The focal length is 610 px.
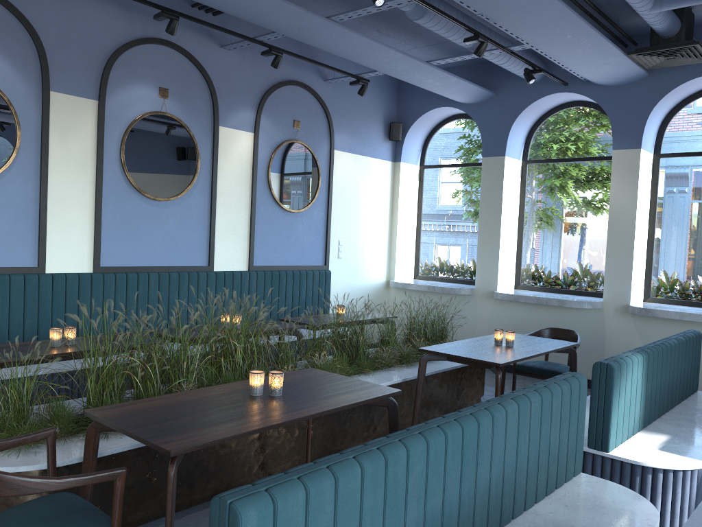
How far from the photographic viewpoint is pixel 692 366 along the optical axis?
480 cm

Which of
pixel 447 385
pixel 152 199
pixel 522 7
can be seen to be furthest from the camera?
pixel 152 199

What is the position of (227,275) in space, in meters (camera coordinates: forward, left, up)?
(6.51, 1.32, -0.13)

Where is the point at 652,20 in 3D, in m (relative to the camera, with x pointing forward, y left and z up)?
(5.26, -2.61, 2.10)

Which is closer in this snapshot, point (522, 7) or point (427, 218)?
point (522, 7)

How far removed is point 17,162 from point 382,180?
4.78 metres

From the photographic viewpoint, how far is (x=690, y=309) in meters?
6.36

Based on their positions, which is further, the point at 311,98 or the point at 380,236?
the point at 380,236

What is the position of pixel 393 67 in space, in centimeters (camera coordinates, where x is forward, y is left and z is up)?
(641, -44, 206)

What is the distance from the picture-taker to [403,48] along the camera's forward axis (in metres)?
7.39

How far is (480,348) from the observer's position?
480 centimetres

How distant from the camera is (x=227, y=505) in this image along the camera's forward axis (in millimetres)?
1419

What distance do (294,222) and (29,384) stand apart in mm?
4363

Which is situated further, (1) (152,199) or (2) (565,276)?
(2) (565,276)

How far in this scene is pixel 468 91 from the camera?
7.37m

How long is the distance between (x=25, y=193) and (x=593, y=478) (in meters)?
4.65

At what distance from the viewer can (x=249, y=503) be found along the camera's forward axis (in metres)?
1.43

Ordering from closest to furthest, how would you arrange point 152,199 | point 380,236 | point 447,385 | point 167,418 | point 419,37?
point 167,418 → point 447,385 → point 152,199 → point 419,37 → point 380,236

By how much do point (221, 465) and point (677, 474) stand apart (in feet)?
8.32

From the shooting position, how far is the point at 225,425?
2.59 m

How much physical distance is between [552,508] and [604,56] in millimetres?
4620

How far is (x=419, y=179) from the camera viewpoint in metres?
9.01

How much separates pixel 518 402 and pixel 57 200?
4.33 m
